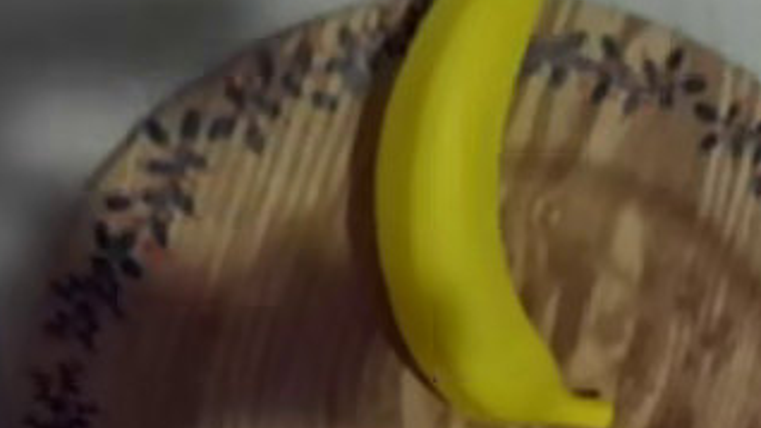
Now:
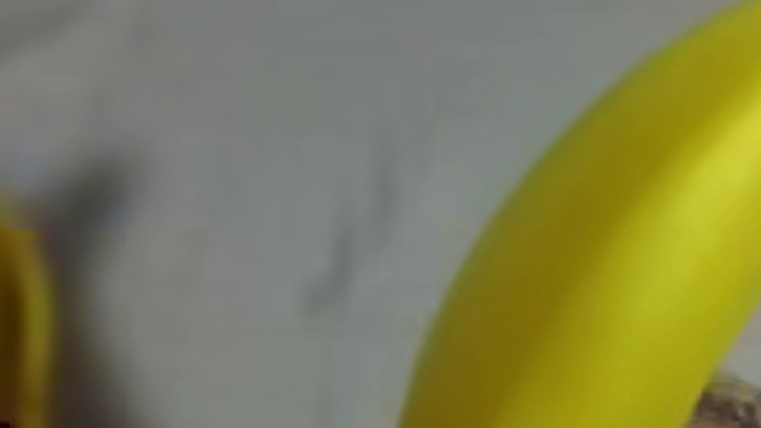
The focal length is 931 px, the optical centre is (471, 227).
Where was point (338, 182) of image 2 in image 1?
out of view
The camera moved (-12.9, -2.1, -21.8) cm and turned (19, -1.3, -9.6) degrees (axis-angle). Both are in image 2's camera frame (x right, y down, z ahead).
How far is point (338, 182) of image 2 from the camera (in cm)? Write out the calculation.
Same point in image 1: out of view, so can't triangulate
Depth by eye ~ 51.2 cm
